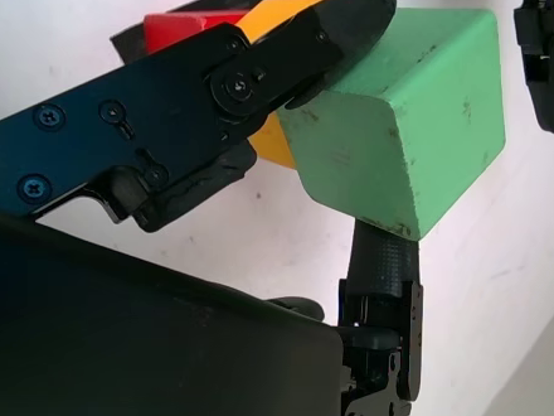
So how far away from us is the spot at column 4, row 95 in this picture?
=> 7.5 inches.
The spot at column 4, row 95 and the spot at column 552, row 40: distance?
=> 11.8 inches.
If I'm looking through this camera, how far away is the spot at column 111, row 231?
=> 9.2 inches.
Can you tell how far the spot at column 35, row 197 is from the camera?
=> 2.9 inches.
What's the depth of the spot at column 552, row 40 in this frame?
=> 11.7 inches.
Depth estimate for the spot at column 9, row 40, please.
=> 7.3 inches.
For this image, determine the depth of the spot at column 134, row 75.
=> 3.2 inches.
